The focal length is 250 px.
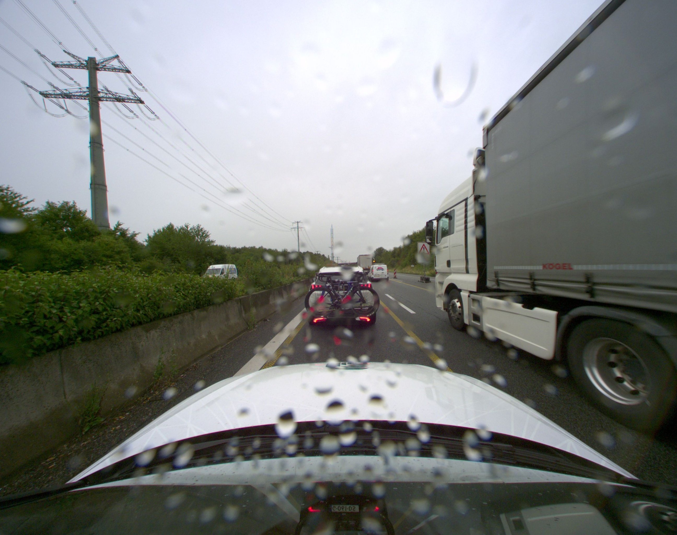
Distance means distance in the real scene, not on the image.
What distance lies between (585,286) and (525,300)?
1.66m

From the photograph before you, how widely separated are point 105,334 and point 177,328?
122 centimetres

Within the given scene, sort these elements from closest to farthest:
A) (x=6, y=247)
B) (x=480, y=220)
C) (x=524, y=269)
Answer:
(x=524, y=269) < (x=480, y=220) < (x=6, y=247)

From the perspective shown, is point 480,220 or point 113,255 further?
point 113,255

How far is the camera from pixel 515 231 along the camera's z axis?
3.78 meters

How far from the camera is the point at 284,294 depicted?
1060cm

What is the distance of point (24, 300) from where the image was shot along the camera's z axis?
2.22 metres

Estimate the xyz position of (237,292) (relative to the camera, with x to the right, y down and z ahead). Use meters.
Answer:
(-2.57, 0.65, 6.13)

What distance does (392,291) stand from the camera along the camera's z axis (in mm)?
15920

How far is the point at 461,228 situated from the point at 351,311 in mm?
3101

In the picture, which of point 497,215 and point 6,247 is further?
point 6,247

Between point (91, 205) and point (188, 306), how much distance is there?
98.5 meters

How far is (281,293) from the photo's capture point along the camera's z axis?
10.4 metres

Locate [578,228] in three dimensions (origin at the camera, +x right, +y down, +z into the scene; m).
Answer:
(2.56, -0.40, 2.75)

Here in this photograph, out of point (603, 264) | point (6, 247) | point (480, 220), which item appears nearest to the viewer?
point (603, 264)

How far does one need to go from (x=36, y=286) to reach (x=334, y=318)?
4.21m

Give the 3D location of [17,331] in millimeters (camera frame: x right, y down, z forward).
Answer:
(-2683, 532, 2084)

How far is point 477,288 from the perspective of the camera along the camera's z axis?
4928 millimetres

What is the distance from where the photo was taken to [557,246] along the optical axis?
9.95 feet

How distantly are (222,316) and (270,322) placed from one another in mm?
1940

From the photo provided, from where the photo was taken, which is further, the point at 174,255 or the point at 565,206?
the point at 174,255

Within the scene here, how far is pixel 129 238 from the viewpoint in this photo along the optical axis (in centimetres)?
3629

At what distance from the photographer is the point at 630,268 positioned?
7.35 feet
